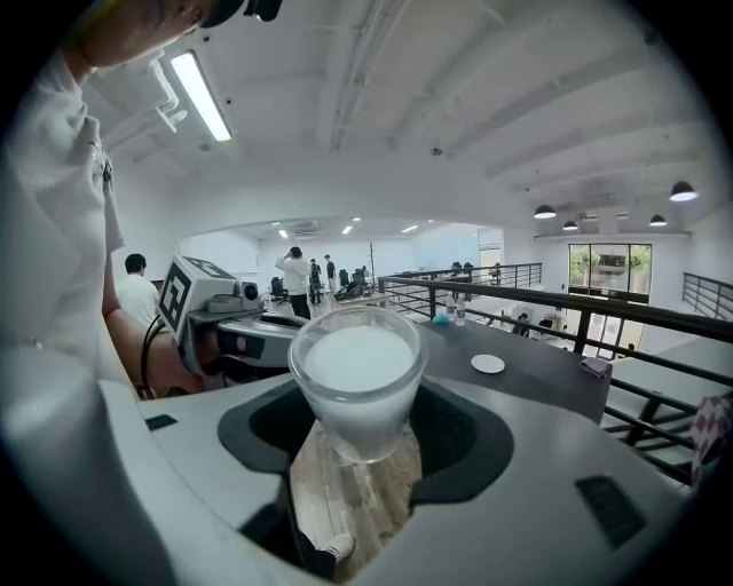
does the spot at pixel <526, 284> exceed 3 meters in distance from the camera
yes
Distance from camera to the spot at pixel <325, 238> minus distance to the spot at pixel <470, 220>: what is it? Roughly is fine.
3.0 meters
Range to the dish at <489, 365>? Roughly is fine.
0.7 meters
What's the distance from my viewpoint to the spot at pixel <261, 246>? Roughly is fine.
6.4 meters
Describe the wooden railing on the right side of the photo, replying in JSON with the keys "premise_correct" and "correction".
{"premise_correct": false, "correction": "The railing on the right is dark and looks like metal, not wood."}
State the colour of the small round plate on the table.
The small round plate is white.
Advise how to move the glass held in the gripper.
Keep it upright and move slowly.
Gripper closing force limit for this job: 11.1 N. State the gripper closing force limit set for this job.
The gripper closing force limit is 11.1 N.
